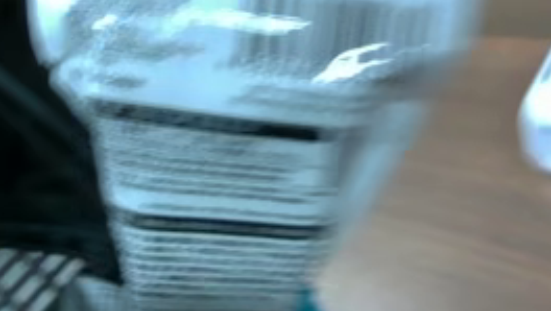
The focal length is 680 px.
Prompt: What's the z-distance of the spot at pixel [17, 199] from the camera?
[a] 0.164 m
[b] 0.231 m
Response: a

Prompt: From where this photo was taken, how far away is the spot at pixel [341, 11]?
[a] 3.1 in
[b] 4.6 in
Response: b

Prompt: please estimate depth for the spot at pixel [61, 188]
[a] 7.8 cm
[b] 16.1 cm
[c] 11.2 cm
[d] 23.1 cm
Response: b

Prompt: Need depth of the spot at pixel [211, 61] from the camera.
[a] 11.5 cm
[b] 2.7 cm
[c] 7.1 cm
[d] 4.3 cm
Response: a

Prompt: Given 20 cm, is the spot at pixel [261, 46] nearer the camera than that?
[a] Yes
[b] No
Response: a

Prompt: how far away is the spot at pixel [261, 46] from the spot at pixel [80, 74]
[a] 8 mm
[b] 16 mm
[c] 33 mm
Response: c

